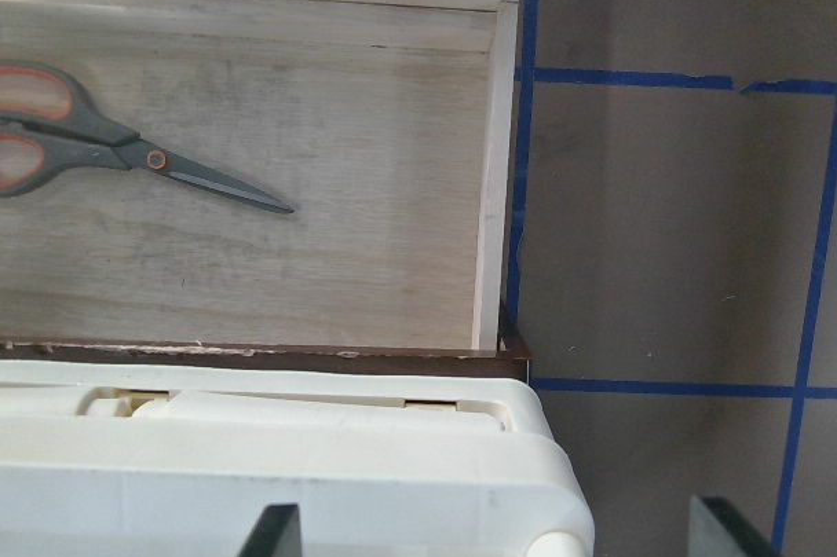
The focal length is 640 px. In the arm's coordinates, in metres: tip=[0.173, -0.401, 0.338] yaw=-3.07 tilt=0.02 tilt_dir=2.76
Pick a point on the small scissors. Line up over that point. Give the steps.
Small scissors: pixel (53, 131)
Going straight down, the gripper lands at: (478, 436)
Offset right in the picture: about -0.223 m
Offset up in the picture: about 0.125 m
Picture right, in the arm's axes = (cos(yaw), sin(yaw)) = (cos(-3.07), sin(-3.07)) = (-0.997, -0.072)
Picture up, in the arm's axes = (-sin(yaw), cos(yaw)) = (0.072, -0.997)
Move = offset right * picture right + offset up * picture up = -0.223 * (-0.997, -0.072) + 0.125 * (0.072, -0.997) = (0.231, -0.109) m
Target = tip + move = (0.173, -0.401) + (0.231, -0.109) = (0.404, -0.510) m
Distance to move = sqrt(0.231^2 + (-0.109)^2) = 0.255 m
Lined up before moving (within 0.02 m)? 0.255 >= 0.02, so no
